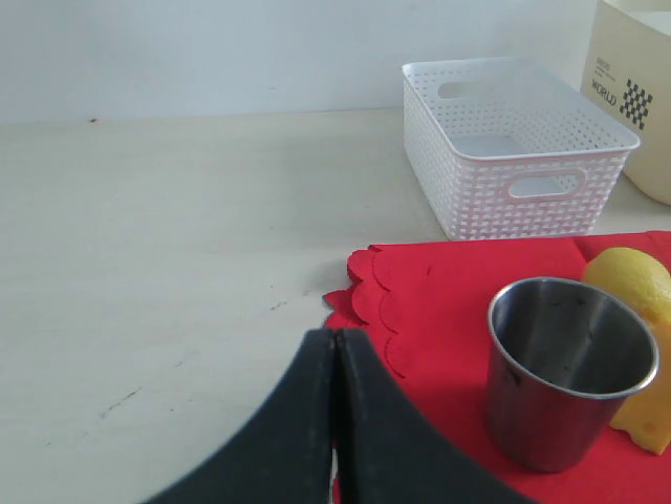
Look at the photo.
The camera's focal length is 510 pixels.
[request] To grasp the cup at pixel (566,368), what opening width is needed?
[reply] 10 cm
